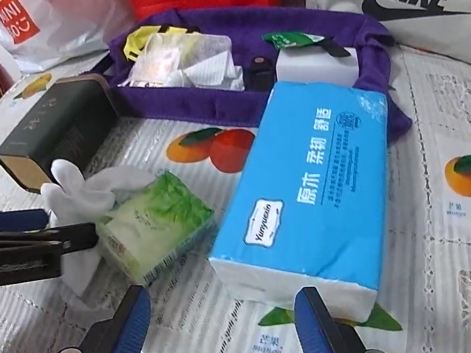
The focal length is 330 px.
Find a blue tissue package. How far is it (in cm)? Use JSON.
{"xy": [306, 210], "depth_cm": 16.4}
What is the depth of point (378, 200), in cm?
16.0
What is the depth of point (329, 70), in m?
0.276
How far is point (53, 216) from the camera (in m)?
0.228
